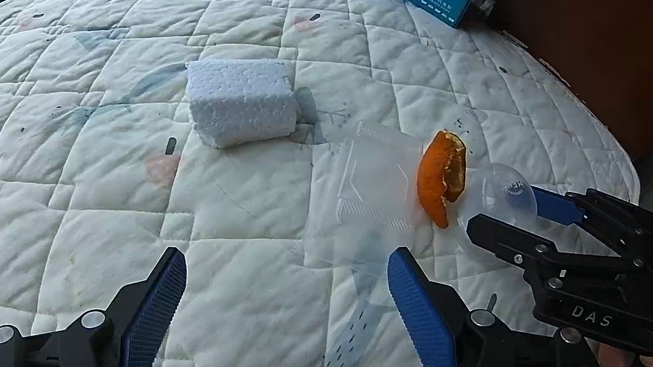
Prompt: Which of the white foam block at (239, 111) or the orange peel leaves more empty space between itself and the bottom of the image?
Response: The white foam block.

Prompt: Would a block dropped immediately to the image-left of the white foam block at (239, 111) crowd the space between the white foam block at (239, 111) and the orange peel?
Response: No.

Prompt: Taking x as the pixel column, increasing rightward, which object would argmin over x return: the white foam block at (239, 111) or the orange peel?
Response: The white foam block.

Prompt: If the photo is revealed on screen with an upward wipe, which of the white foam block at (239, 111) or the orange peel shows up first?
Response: The orange peel.

